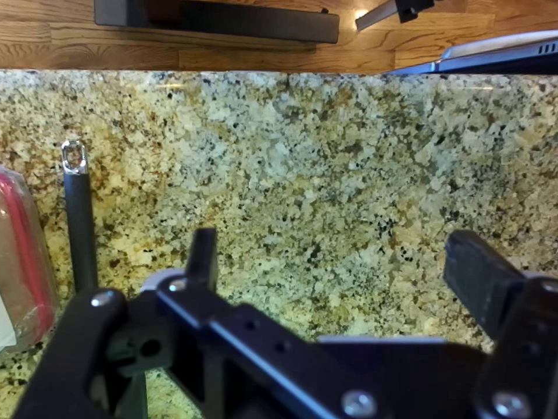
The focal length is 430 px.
Where in the image can you see the granite counter?
column 315, row 146

What's the camera depth reading for the point at column 113, row 302 (centimetres)?
Approx. 10.3cm.

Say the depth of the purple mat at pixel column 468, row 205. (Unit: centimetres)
I don't see any purple mat in this image.

What's the depth of the point at column 30, row 396 in this frame (centimetres)?
Approx. 7.6cm.

